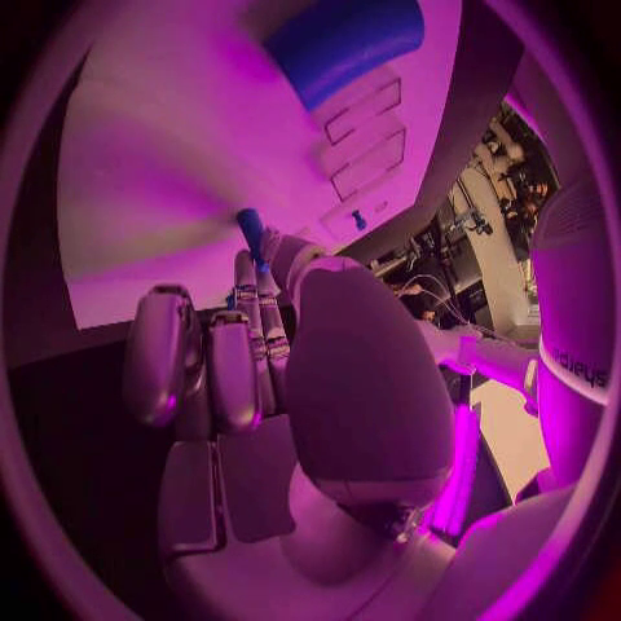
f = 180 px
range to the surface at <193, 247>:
132 mm
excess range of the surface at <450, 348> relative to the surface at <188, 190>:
271 mm
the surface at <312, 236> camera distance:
230 mm
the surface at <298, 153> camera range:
106 mm
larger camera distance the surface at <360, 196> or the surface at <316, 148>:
The surface at <360, 196>
